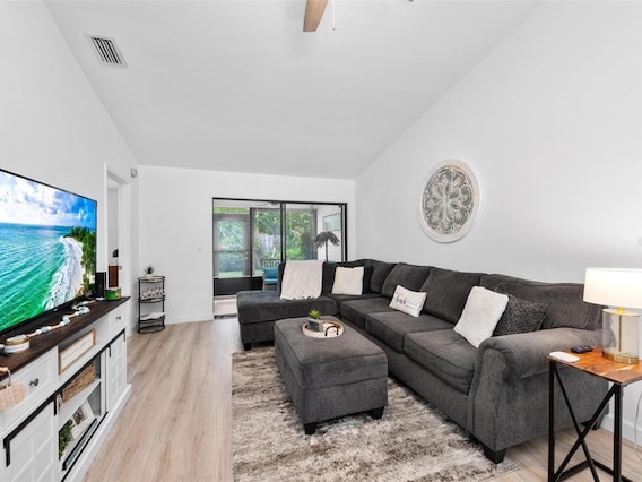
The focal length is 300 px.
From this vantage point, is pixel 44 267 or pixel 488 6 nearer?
pixel 44 267

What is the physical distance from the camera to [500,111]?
2.80m

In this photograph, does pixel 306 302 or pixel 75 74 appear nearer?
pixel 75 74

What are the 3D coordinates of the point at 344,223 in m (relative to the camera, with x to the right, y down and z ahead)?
(0.43, -0.33, 5.64)

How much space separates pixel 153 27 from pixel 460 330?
3.35m

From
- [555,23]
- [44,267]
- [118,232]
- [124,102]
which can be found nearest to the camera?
[44,267]

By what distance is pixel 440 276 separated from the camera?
10.2 ft

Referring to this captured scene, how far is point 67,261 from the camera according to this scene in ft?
6.12

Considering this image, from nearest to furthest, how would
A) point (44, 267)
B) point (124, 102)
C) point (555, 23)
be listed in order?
point (44, 267)
point (555, 23)
point (124, 102)

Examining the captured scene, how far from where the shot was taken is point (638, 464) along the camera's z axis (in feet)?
5.67

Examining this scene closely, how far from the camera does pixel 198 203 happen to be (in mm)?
4633

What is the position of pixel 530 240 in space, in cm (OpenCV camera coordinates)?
(179, 0, 256)

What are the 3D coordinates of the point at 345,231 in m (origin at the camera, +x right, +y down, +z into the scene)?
(0.45, -0.18, 5.63)

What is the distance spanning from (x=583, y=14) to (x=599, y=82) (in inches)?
21.4

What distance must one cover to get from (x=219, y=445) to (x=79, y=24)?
309 cm

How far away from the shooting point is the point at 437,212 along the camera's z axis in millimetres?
3488

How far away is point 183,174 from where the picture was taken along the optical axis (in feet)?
14.9

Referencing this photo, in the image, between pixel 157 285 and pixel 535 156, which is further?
pixel 157 285

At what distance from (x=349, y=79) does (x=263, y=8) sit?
1104mm

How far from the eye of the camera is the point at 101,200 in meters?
2.94

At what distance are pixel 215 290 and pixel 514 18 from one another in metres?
5.36

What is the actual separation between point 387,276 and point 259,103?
8.72ft

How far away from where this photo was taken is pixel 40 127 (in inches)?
76.0
